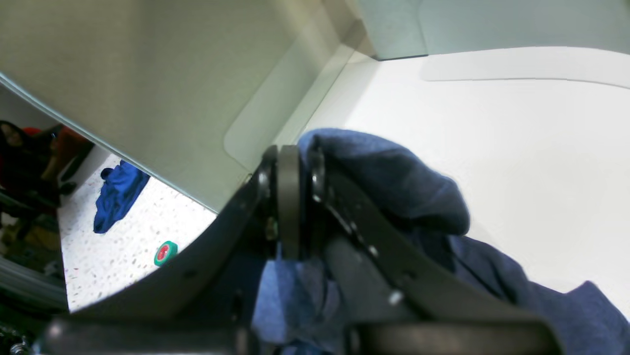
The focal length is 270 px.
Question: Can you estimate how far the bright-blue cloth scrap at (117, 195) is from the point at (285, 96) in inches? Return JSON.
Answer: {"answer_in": 22.8}

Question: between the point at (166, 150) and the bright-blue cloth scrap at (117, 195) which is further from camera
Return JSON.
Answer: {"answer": "bright-blue cloth scrap at (117, 195)"}

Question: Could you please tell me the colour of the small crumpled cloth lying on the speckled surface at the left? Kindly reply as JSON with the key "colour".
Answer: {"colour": "blue"}

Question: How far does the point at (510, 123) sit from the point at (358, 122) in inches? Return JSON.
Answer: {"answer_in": 8.4}

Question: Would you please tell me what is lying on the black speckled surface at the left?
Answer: The speckled surface is white rather than black, and a crumpled cloth and a small round object are lying on it.

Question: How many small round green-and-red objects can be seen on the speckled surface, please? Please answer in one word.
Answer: One

